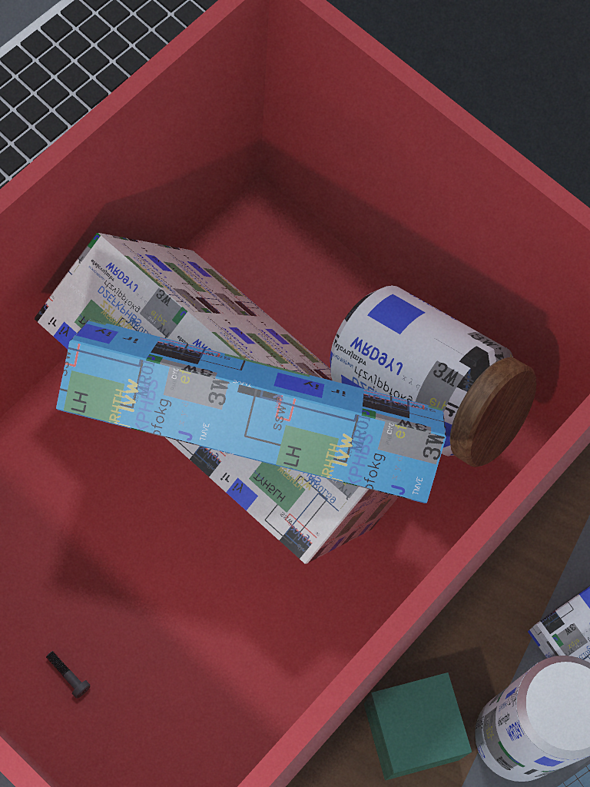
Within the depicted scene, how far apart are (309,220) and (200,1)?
0.607ft

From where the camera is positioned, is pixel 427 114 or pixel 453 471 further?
pixel 453 471

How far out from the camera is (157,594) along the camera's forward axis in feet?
2.802

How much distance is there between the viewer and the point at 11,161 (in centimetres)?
94.0

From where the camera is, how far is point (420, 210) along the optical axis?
82.9cm

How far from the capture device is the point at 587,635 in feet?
2.739

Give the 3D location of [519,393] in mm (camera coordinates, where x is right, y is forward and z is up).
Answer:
(129, 792, 0)

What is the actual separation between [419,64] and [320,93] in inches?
39.54

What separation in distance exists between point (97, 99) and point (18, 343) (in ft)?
0.719

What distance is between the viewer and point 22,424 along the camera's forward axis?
2.915ft

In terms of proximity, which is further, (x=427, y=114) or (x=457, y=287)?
(x=457, y=287)

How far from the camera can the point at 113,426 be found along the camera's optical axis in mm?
891

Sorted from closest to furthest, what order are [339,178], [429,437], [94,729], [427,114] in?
[429,437] < [427,114] < [94,729] < [339,178]

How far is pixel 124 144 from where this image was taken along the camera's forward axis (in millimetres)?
758

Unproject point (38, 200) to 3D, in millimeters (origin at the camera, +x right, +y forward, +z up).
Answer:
(-134, 722, 101)

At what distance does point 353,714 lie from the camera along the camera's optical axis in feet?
2.747

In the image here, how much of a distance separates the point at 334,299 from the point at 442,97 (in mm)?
222
